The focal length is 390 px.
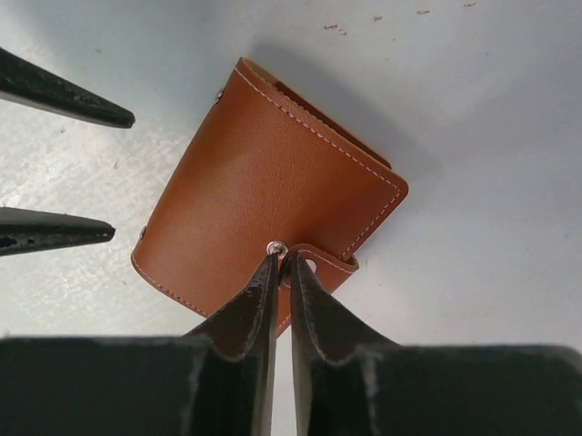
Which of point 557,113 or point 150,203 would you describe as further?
point 150,203

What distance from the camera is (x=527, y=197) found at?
0.16 metres

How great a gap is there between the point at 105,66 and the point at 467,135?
0.14m

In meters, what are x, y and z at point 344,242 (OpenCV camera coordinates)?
(0.021, 0.010, 0.154)

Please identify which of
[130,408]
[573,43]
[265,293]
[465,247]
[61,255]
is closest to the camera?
[130,408]

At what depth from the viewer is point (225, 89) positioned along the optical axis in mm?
142

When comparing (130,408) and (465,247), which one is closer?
(130,408)

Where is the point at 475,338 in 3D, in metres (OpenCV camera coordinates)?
(0.093, 0.061, 0.198)

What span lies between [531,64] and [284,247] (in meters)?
0.11

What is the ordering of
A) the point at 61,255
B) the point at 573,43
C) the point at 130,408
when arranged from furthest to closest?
the point at 61,255 > the point at 573,43 > the point at 130,408

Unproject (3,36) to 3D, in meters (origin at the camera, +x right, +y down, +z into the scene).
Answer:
(-0.114, -0.072, 0.153)

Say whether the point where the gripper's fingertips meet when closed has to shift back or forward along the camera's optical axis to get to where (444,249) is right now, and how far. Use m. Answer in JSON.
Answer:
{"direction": "forward", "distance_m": 0.027}

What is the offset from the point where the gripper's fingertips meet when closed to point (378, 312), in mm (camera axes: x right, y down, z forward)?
(47, 31, 47)

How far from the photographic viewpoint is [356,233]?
0.15 metres

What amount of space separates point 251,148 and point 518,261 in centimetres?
12.8

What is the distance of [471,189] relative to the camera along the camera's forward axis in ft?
0.53

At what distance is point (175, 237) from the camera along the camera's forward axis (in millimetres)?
164

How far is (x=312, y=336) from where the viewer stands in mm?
75

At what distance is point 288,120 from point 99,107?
0.06 meters

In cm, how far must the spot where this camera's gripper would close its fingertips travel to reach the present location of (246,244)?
1.8

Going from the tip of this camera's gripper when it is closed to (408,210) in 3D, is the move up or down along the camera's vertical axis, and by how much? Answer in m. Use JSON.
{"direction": "up", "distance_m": 0.020}

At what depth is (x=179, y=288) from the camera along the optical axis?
17.4 centimetres

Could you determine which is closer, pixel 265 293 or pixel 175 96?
pixel 265 293

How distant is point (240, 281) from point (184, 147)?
0.203ft

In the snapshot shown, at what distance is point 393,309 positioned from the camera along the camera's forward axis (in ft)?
0.64

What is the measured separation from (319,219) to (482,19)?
8.9 cm

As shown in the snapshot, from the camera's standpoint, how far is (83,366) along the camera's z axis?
0.104ft
